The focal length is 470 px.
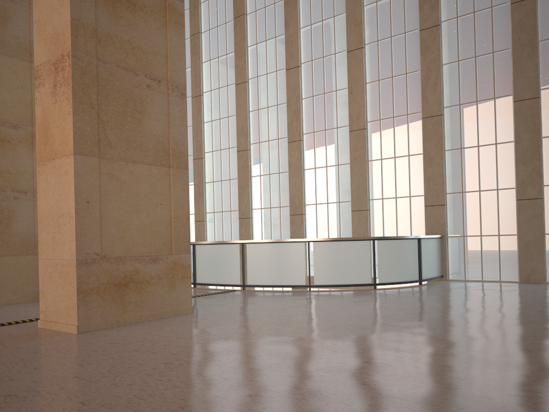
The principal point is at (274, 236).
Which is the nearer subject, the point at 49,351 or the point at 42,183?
the point at 49,351

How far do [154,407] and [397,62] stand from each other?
1838 cm

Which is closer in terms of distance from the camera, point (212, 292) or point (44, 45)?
point (44, 45)

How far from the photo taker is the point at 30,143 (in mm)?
15216

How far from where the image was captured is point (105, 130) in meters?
9.93

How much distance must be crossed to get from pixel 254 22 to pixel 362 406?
23245 millimetres

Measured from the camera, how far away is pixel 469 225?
17989mm

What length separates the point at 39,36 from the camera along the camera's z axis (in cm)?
1006

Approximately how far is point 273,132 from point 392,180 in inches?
270

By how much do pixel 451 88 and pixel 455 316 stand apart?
11.4m

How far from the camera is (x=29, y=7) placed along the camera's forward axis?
15.3m

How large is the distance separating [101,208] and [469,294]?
34.2 feet

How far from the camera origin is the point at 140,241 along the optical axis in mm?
10546

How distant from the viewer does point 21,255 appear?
14.9 metres

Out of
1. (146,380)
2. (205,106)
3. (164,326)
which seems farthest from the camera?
(205,106)

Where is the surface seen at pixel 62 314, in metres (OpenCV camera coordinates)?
(-4.29, 1.57, 9.61)

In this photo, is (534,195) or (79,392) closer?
(79,392)

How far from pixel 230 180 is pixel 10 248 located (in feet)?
41.3

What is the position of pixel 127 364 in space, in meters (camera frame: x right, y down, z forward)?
(-2.10, 1.82, 6.80)

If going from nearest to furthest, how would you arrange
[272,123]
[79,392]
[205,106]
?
[79,392]
[272,123]
[205,106]

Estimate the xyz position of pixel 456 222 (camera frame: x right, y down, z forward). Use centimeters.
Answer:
(701, -55, 1827)

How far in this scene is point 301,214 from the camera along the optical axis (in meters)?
22.4

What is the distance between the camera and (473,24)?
1785 cm
